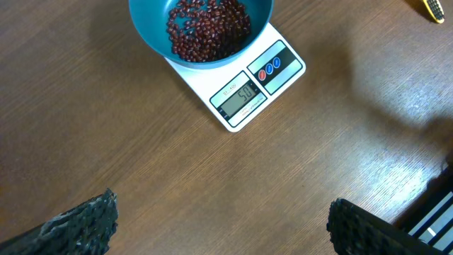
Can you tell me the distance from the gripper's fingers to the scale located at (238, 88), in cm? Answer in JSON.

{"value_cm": 25.7}

